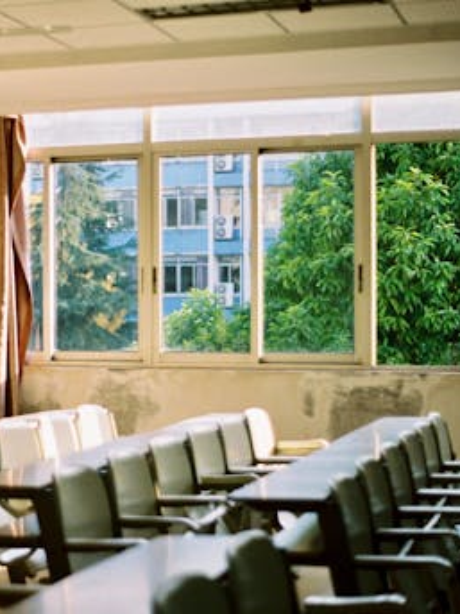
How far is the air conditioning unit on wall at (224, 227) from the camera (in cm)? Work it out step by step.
Endpoints: (223, 214), (223, 240)
Actual span ≈ 21.4 cm
Span in the image = 240 - 214 = 26 px
Focal length ≈ 1390 px
Distance from the camera = focal length · actual span / span in the image = 1390 · 21.4 / 26 = 1144.1 cm
